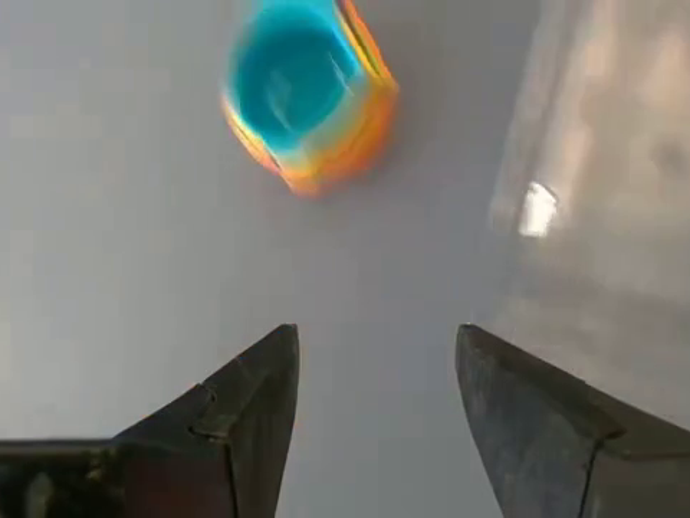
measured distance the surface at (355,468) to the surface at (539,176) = 20.4cm
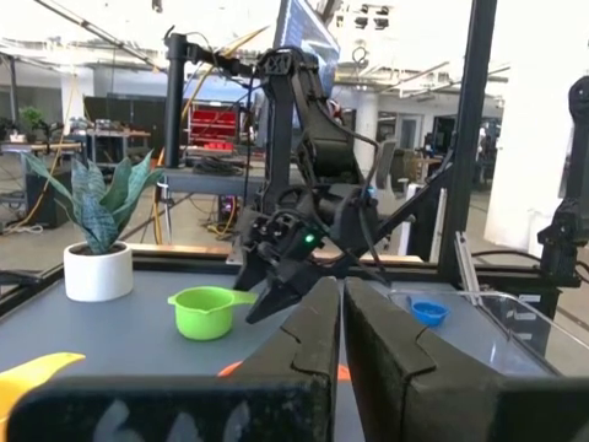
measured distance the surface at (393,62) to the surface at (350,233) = 456.3cm
